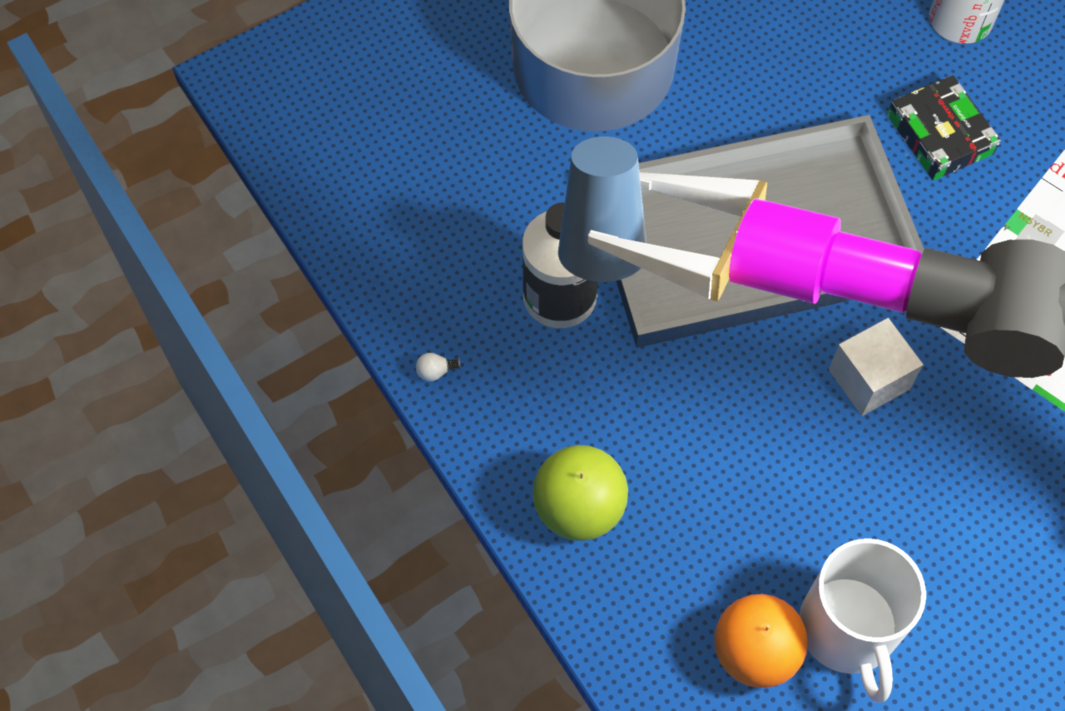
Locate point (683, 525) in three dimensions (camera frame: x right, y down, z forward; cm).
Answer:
(13.3, 15.0, 134.4)

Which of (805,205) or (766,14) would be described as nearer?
(805,205)

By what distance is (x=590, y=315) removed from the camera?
1433mm

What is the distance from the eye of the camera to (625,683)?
4.215 feet

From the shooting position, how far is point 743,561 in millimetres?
1330

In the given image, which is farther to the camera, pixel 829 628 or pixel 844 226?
pixel 844 226

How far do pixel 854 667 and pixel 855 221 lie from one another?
44.1cm

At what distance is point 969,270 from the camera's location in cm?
100.0

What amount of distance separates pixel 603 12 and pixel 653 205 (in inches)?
9.26

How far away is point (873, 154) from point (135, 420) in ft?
3.552

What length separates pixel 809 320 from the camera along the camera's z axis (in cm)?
143.1

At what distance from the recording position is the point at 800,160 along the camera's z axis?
1503 millimetres

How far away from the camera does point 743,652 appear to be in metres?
1.232

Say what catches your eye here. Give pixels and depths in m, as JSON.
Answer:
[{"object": "block", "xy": [875, 366], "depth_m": 1.351}, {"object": "bottle", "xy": [549, 279], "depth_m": 1.344}]

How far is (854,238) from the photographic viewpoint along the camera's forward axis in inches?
40.57

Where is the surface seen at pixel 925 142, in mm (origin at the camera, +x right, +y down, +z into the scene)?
(382, -207, 1484)

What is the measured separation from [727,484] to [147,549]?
3.062 ft
